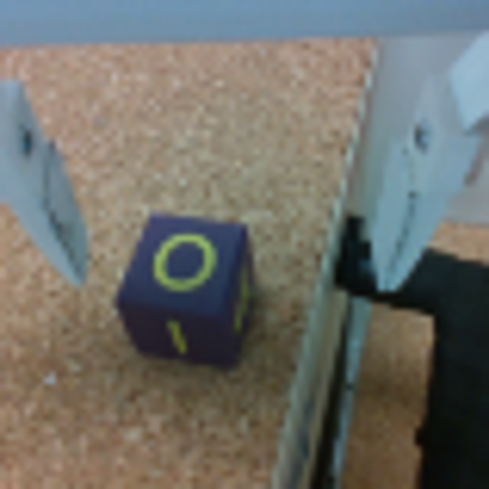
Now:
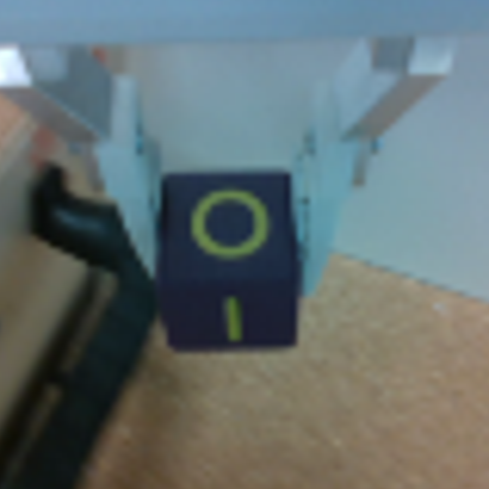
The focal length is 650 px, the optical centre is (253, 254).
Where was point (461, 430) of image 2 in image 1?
out of view
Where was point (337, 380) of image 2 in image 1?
out of view
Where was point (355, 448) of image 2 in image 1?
out of view
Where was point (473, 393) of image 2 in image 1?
out of view
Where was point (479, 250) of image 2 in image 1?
out of view
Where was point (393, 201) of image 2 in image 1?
out of view
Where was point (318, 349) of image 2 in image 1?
out of view
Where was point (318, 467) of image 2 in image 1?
out of view
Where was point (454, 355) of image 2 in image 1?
out of view
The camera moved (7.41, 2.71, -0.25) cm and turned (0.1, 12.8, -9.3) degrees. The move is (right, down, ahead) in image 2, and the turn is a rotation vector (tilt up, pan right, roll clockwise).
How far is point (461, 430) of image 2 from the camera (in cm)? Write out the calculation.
In image 1: out of view, so can't triangulate
Depth ≈ 48.8 cm
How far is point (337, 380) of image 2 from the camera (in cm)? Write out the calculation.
In image 1: out of view, so can't triangulate
Depth ≈ 49.1 cm
